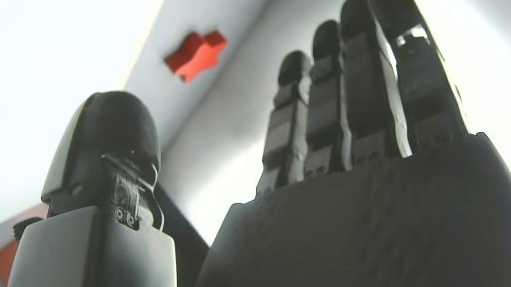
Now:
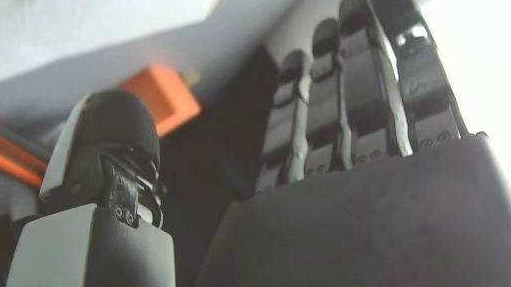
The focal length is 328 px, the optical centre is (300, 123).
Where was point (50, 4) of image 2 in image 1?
out of view
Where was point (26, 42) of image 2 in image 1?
out of view
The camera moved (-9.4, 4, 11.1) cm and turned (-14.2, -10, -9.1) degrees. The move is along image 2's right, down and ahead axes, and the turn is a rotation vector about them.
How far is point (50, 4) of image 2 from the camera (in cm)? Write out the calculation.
Match in image 1: out of view, so can't triangulate
Depth by eye: about 17.8 cm
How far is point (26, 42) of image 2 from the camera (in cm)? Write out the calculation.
Match in image 1: out of view, so can't triangulate
Depth by eye: about 19.5 cm
